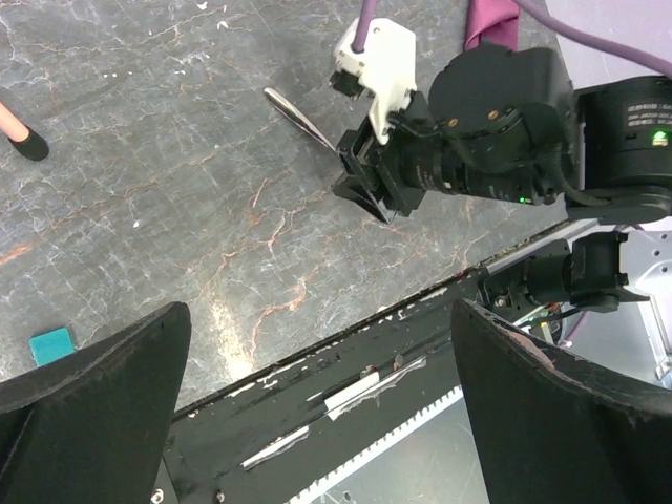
Is the surface at column 317, row 459 more than 1 metre from where the picture was taken? (Y/N)
N
Tell me how far into the scene the surface at column 8, row 87 sits, measured from the camera. Measure in m. Round it.
roughly 0.34 metres
The surface at column 634, row 80 and the surface at column 209, row 49: how much farther off is the second one? Measure in m. Round it.
roughly 0.16 metres
Roughly how far is the surface at column 197, row 64 from the surface at column 242, row 314 in the actual scene? Measure in m. Round it.
roughly 0.24 metres
Could you estimate how far the surface at column 242, row 314 is from the camera? Measure in m. Round it.
roughly 0.42 metres
